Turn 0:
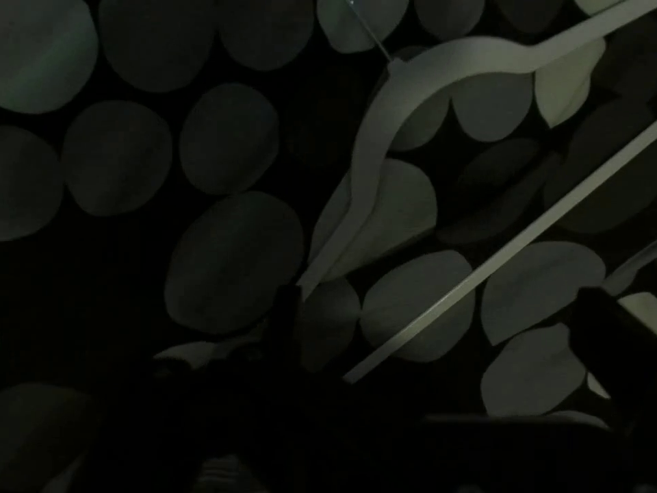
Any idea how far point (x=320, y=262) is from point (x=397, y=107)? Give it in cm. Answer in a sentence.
Measured in 3D, the distance from point (x=320, y=262) to point (x=397, y=107) is 9.8cm.

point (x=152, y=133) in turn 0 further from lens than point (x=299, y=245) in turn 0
No.

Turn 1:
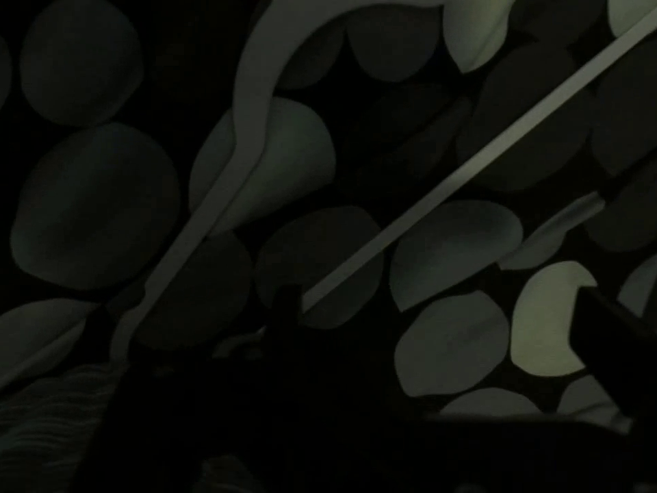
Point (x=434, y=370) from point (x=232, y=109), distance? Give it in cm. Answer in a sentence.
The vector from point (x=434, y=370) to point (x=232, y=109) has a length of 21.0cm.

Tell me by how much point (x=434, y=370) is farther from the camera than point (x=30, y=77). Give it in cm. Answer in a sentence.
Point (x=434, y=370) sits deeper in the scene than point (x=30, y=77), by 11.5cm.

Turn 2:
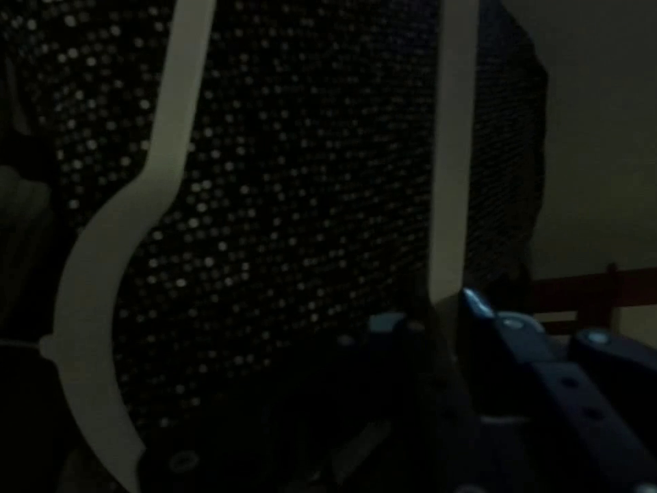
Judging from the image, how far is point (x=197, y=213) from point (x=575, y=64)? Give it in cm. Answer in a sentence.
The straight-line distance between point (x=197, y=213) and point (x=575, y=64) is 88.7cm.

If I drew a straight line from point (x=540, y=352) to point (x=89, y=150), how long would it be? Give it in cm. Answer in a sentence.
Measured in 3D, the distance from point (x=540, y=352) to point (x=89, y=150) is 13.9cm.

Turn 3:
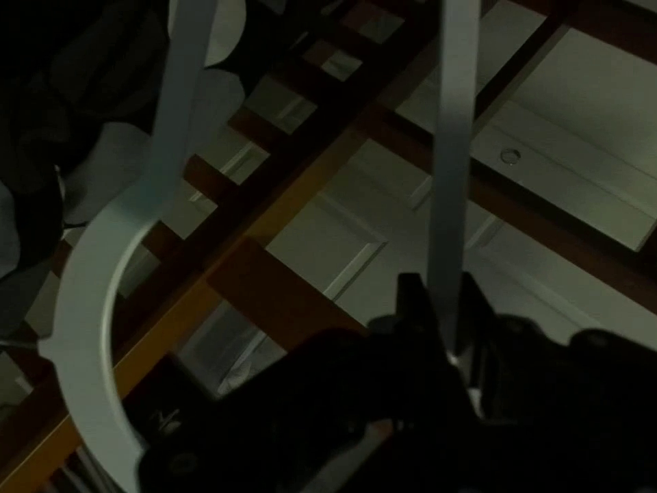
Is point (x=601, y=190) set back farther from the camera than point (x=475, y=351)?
Yes.

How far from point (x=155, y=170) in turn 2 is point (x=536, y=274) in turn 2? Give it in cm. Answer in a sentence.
distance from point (x=536, y=274) in turn 2 to point (x=155, y=170) in turn 2 is roughly 112.0cm

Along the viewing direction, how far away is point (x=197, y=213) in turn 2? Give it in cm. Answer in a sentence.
Relative to the camera, point (x=197, y=213) in turn 2 sits at a depth of 16.2cm.

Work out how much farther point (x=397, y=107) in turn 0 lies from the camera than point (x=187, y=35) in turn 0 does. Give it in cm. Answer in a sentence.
The front-to-back separation from point (x=187, y=35) in turn 0 back to point (x=397, y=107) in turn 0 is 3.8cm.

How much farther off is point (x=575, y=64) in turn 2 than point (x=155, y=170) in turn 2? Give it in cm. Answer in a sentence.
The distance from the camera to point (x=575, y=64) in turn 2 minus the distance to point (x=155, y=170) in turn 2 comes out to 69.4cm.

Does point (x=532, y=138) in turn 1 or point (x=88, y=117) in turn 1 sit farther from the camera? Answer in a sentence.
As for point (x=532, y=138) in turn 1 and point (x=88, y=117) in turn 1, the farther away is point (x=532, y=138) in turn 1.

